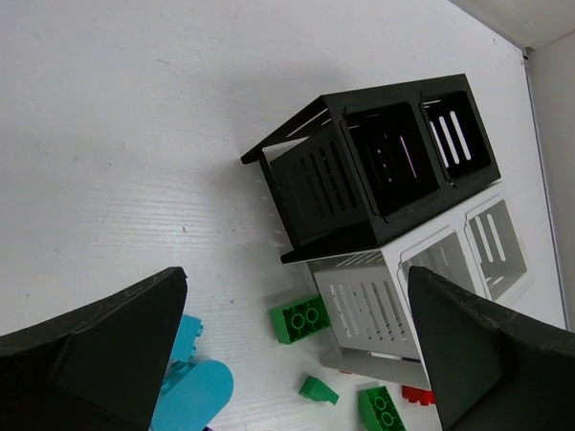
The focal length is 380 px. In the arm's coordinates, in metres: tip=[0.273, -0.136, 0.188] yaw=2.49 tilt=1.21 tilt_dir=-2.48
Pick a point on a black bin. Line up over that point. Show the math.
Black bin: pixel (375, 161)
Spot straight below the gripper: (173, 300)
Error right in the picture ≈ 0.147 m
Error up in the picture ≈ 0.125 m
Picture right, in the arm's axes = (cos(yaw), sin(yaw)) = (cos(2.49), sin(2.49)) = (-0.795, 0.606)
Picture up, in the arm's axes = (-sin(yaw), cos(yaw)) = (-0.606, -0.795)
Move = error right × picture right + error up × picture up = 0.147 × (-0.795, 0.606) + 0.125 × (-0.606, -0.795) = (-0.193, -0.010) m
Goal = tip + move = (0.273, -0.136) + (-0.193, -0.010) = (0.080, -0.146) m
Length of the move = √((-0.193)² + (-0.010)²) = 0.193 m
Lined up already (within 0.02 m)? 0.193 ≥ 0.02, so no
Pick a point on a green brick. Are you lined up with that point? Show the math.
Green brick: pixel (379, 415)
Spot straight below the gripper: (173, 300)
Error right in the picture ≈ 0.207 m
Error up in the picture ≈ -0.108 m
Picture right, in the arm's axes = (cos(yaw), sin(yaw)) = (cos(2.49), sin(2.49)) = (-0.795, 0.606)
Picture up, in the arm's axes = (-sin(yaw), cos(yaw)) = (-0.606, -0.795)
Move = error right × picture right + error up × picture up = 0.207 × (-0.795, 0.606) + (-0.108) × (-0.606, -0.795) = (-0.099, 0.211) m
Goal = tip + move = (0.273, -0.136) + (-0.099, 0.211) = (0.174, 0.075) m
Length of the move = √((-0.099)² + 0.211²) = 0.233 m
Lined up (within 0.02 m)? 0.233 ≥ 0.02, so no
